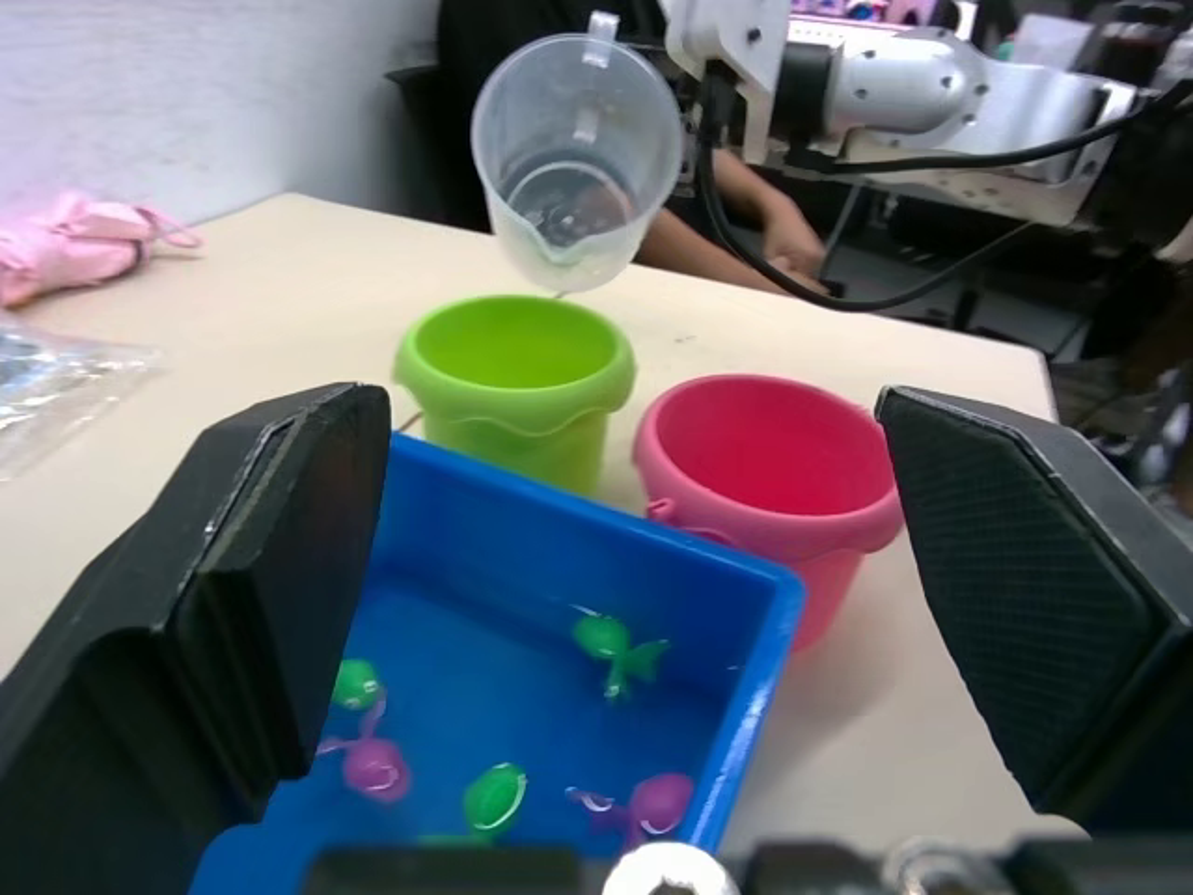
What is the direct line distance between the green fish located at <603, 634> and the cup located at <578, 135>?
~0.238 m
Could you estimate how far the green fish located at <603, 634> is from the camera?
~0.291 m
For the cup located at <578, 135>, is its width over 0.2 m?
no
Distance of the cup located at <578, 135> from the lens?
~0.359 m
